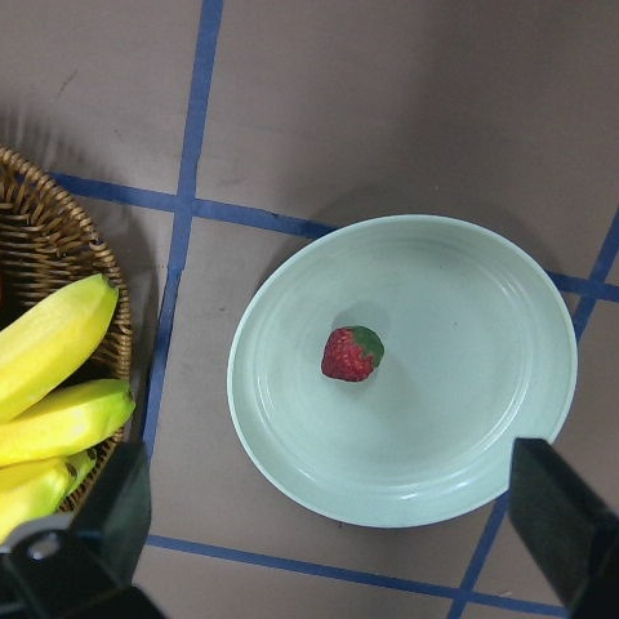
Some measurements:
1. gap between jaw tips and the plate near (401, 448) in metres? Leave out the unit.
0.230
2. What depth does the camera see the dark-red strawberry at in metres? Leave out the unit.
0.327
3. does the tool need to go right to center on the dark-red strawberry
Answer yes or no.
yes
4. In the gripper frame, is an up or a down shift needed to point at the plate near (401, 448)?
down
